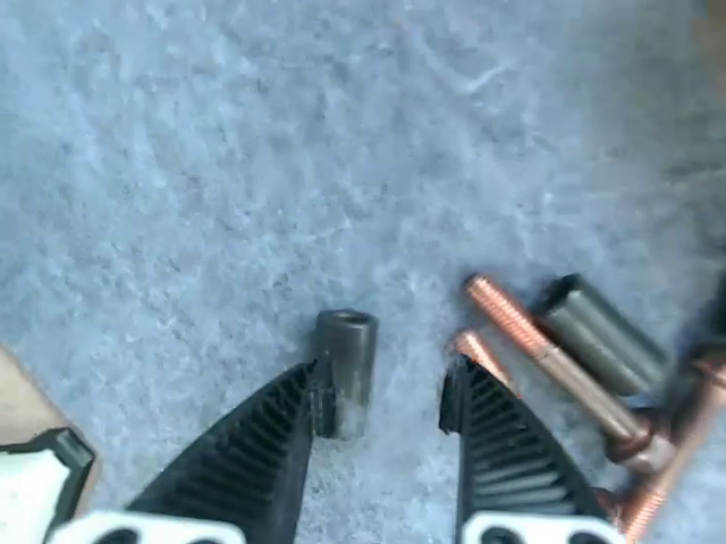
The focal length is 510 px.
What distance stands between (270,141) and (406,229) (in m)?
0.047

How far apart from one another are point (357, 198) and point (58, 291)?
0.315ft

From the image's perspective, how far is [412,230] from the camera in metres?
0.152

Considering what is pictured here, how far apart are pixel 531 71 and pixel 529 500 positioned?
11.4cm

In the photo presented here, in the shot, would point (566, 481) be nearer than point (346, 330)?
Yes

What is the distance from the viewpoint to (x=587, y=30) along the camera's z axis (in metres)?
0.143

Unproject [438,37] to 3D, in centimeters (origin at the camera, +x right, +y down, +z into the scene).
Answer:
(1.7, -6.6, 14.5)

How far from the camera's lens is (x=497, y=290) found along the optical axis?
0.148 metres

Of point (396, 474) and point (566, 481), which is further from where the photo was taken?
point (396, 474)

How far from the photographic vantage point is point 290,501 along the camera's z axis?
0.302ft

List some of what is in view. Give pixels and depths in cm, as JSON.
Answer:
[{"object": "dark sleeve", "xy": [346, 364], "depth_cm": 14.4}, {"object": "copper bolt", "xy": [478, 348], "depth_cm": 15.1}, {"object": "grey worktop", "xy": [226, 170], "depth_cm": 15.1}]

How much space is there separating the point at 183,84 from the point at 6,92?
53 mm

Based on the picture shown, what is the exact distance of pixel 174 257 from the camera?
0.155 m

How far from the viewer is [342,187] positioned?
0.494 ft

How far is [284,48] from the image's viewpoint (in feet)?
0.480

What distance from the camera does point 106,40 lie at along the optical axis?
5.80 inches

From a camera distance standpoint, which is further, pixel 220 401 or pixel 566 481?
pixel 220 401

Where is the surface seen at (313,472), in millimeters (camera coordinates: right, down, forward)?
(-20, 63, 162)
